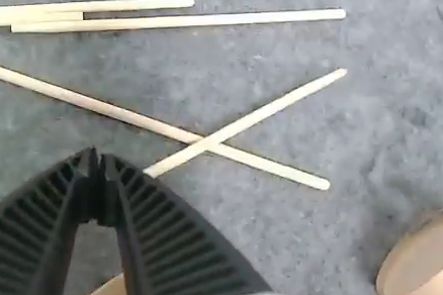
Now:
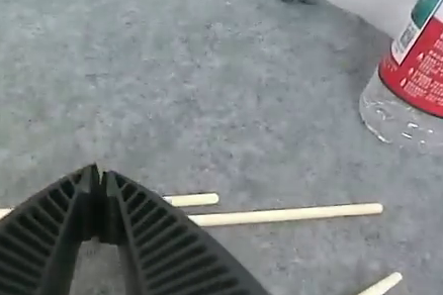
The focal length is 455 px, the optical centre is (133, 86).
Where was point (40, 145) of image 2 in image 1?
out of view
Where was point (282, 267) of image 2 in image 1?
[243, 62]
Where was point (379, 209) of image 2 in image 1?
[342, 15]
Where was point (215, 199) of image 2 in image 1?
[191, 3]
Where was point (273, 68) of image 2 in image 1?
out of view
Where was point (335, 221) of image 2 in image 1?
[299, 25]
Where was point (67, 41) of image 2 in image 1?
out of view
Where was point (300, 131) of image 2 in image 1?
out of view
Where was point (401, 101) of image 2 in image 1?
out of view
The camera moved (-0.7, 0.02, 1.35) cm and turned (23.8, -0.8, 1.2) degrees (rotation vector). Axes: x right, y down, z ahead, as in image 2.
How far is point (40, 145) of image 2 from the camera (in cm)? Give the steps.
In image 1: out of view, so can't triangulate
Estimated depth ≈ 26.1 cm
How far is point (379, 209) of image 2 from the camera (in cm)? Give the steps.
In image 1: (342, 15)
Lens distortion: small
With the camera's turn undone = (342, 15) rotated by (-23.8, 0.8, -1.2) degrees = (355, 203)
Disparity in x = 355 - 379 = -24 px
Pixels from centre = 355 - 133 = 222 px
Depth = (focal length · move right - pixels from centre · move ahead) / disparity = (455 · (-0.7) - 222 · 1.35) / (-24) = (-318.5 - 299.7) / (-24) = -618.2 / (-24) = 25.8 cm
